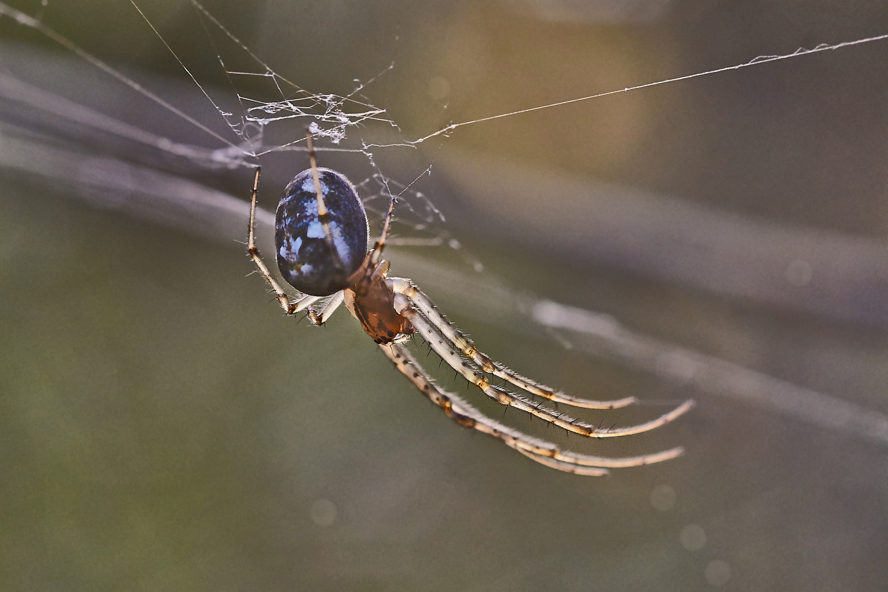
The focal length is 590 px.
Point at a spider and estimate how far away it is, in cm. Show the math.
Pixel: (408, 312)
Opposite edges: (251, 194), (635, 465)
Span in pixels = √((635 - 251)² + (465 - 194)²) = 470 px
True span ≈ 1.7 cm
Distance from the camera = focal length × true span / span in pixels = 590 × 1.7 / 470 = 2.1 cm
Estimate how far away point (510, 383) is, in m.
0.023
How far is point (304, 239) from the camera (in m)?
0.019
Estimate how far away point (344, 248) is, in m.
0.019
